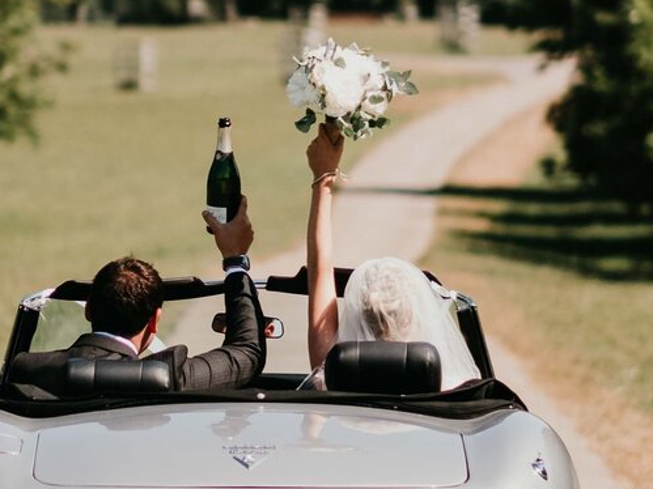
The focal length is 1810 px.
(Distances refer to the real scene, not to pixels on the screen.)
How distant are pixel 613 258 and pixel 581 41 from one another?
7.85 metres

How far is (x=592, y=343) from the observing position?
58.4ft

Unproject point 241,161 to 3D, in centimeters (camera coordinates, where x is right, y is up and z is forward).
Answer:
(-217, 212, 4631)

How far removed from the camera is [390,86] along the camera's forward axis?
629 centimetres

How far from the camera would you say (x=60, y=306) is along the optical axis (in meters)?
6.18

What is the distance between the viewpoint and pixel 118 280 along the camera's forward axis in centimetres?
551

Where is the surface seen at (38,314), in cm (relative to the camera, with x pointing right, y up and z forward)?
(-97, -24, 606)

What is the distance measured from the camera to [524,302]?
871 inches

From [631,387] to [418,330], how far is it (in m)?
9.12

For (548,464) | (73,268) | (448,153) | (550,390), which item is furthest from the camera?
(448,153)

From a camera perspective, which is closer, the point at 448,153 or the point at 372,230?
the point at 372,230

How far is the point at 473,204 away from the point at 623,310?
1988cm

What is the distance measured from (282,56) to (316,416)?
7469cm

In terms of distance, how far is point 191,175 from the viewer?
144 feet

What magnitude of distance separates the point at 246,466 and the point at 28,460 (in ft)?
1.94

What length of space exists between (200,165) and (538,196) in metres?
8.65

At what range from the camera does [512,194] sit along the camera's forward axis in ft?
150

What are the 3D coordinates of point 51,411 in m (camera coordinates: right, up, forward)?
(-0.78, -0.48, 5.13)

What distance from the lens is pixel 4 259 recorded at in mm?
27418

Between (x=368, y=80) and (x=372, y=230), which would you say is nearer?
(x=368, y=80)

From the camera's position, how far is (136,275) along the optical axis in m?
5.55

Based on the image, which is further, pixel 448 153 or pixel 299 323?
pixel 448 153

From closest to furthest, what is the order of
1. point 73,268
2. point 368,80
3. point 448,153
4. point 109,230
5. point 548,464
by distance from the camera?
point 548,464, point 368,80, point 73,268, point 109,230, point 448,153
